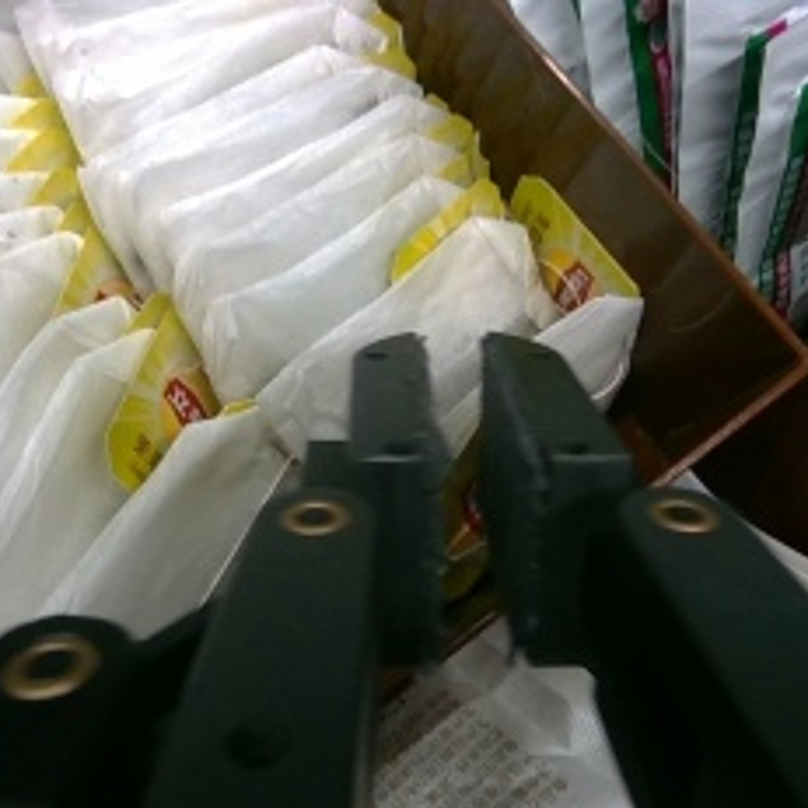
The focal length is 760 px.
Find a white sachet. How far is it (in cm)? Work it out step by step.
Position in the image: (61, 498)
Endpoints: (1, 495), (90, 544)
Size in pixels = √((90 − 1)² + (544 − 495)²) = 102 px
Real size ≈ 1.3 cm
Depth = focal length × real size ÷ size in pixels = 760 × 1.3 ÷ 102 = 9.7 cm
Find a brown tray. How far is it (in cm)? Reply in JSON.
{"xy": [736, 410], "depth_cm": 10.8}
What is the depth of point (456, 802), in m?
0.093
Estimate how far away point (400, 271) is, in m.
0.121
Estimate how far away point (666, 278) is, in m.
0.117
